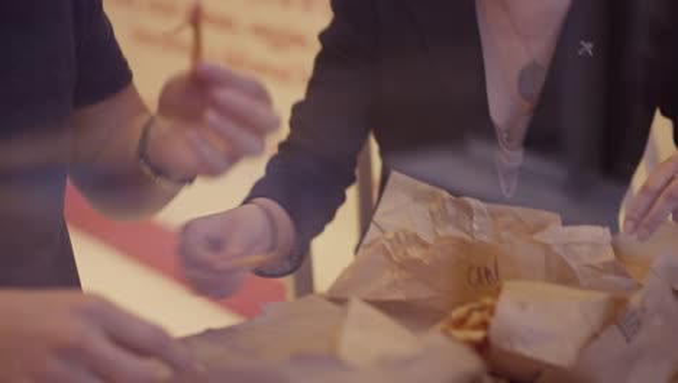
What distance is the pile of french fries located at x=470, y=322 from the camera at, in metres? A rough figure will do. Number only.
1.4
